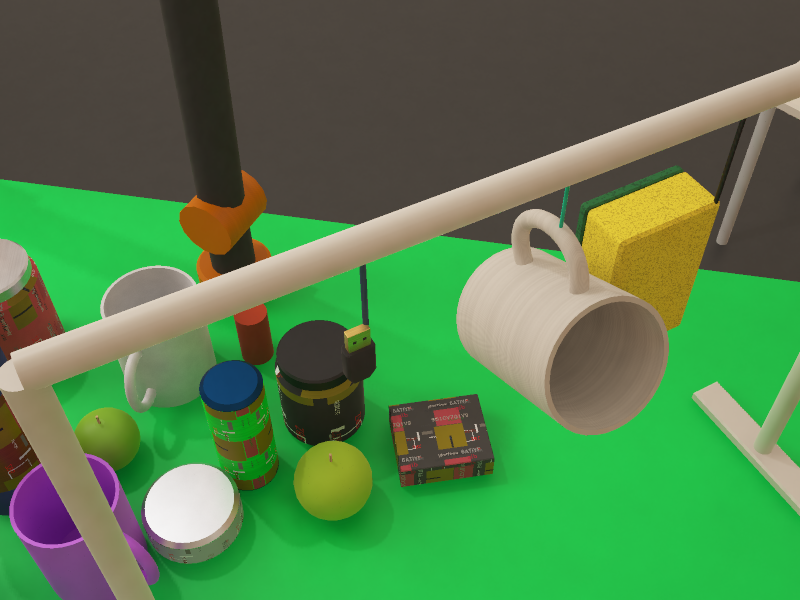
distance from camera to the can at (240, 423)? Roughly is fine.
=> 765 mm
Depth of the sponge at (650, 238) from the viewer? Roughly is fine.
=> 507 mm
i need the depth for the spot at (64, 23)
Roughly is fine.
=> 3039 mm
